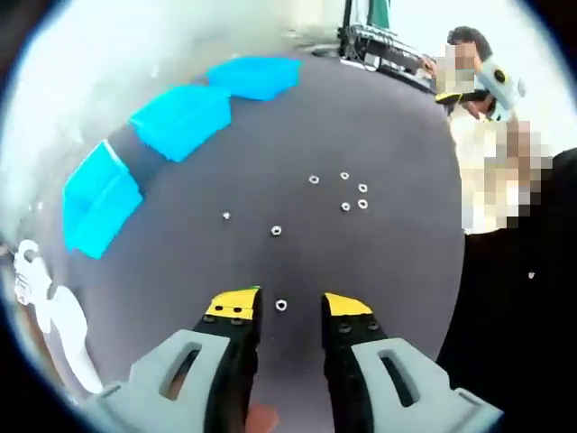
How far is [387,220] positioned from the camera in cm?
17.7

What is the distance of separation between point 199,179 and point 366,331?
8.18 inches

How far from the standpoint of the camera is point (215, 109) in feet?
0.708

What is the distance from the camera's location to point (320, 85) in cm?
34.5

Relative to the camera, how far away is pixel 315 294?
13.9 cm

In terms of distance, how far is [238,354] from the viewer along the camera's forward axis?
52 millimetres

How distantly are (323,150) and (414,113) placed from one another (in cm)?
28.0

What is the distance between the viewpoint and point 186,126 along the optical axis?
0.625 ft

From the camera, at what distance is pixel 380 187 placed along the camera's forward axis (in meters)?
0.200

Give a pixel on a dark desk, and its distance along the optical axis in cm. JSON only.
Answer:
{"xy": [379, 117], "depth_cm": 28.4}

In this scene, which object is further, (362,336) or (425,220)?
(425,220)

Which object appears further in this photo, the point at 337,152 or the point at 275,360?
the point at 337,152

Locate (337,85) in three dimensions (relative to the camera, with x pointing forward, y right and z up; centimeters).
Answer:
(35.3, 9.6, 27.4)

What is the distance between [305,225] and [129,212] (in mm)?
206

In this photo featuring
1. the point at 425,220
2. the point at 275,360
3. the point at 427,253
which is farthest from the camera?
the point at 425,220

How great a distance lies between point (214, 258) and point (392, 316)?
161 millimetres

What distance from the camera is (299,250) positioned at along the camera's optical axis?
159 mm

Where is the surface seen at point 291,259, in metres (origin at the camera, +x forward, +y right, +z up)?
(0.154, -0.002, -0.041)
